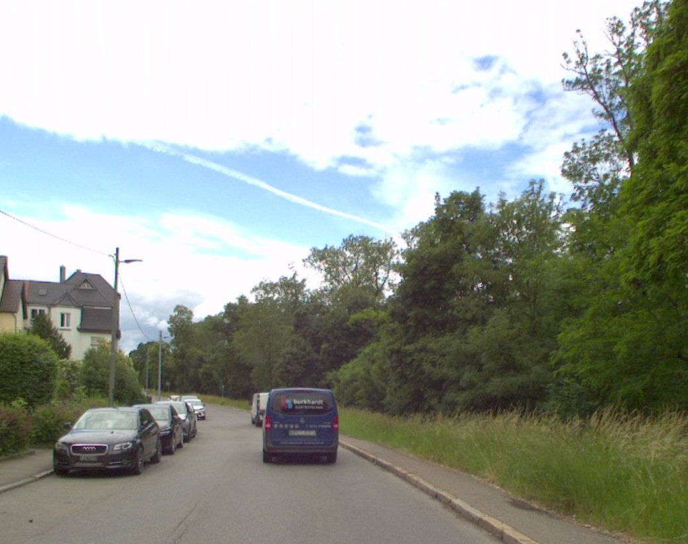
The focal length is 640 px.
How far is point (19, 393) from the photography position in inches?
723

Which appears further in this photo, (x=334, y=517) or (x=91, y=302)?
(x=91, y=302)

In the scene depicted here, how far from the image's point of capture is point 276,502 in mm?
9298

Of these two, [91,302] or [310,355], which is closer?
[310,355]

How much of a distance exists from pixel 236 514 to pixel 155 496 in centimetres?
232

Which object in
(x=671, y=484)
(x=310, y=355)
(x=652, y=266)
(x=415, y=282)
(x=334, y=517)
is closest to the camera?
(x=671, y=484)

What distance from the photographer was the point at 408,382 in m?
28.7

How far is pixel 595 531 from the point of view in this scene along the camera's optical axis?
6.84 meters

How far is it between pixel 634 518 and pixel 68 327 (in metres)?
81.7

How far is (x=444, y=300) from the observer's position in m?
27.8

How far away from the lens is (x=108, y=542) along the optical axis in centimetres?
667

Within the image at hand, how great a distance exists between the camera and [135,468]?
12805 millimetres

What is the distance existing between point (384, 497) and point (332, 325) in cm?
4964

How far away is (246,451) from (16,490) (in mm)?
8873

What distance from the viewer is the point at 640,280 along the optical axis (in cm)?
1209

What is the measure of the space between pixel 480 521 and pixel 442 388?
19053 mm

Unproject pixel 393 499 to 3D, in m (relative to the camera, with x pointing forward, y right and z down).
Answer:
(9.50, 0.77, 3.47)

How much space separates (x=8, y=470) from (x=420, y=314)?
1802 cm

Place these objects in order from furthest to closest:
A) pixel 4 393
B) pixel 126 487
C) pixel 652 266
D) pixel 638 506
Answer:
pixel 4 393 > pixel 652 266 > pixel 126 487 > pixel 638 506

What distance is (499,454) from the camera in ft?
38.0

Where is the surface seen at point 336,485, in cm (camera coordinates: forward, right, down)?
(1125, -16, 384)

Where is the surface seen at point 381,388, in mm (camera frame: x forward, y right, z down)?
(37388, 2181, 6809)

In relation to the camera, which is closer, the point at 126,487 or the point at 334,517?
the point at 334,517
